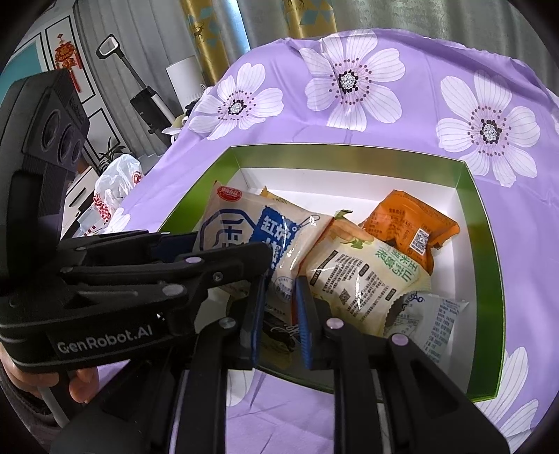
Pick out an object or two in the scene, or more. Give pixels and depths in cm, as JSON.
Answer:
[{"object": "pale green-lettered packet", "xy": [363, 279], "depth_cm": 11.7}]

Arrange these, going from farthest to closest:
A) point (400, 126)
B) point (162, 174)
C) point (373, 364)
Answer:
point (162, 174) → point (400, 126) → point (373, 364)

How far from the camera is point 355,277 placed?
0.390ft

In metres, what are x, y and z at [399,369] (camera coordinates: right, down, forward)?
(0.037, 0.044, 0.049)

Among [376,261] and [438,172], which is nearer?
[376,261]

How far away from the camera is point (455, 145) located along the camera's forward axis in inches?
10.43

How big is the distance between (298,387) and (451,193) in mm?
234

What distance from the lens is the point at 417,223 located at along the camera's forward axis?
14.2 centimetres

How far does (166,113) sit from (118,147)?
123.3 cm

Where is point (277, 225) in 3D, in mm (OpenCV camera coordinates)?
(-2, -1, 116)

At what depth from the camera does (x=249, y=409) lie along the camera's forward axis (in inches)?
4.77

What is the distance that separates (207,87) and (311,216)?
1200 millimetres

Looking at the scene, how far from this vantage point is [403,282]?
11.3cm

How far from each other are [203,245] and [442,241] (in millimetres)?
190

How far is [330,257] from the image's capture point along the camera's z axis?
0.126 metres

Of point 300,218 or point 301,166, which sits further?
point 301,166

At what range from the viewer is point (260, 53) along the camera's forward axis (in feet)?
1.353

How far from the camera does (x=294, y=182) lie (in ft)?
0.831
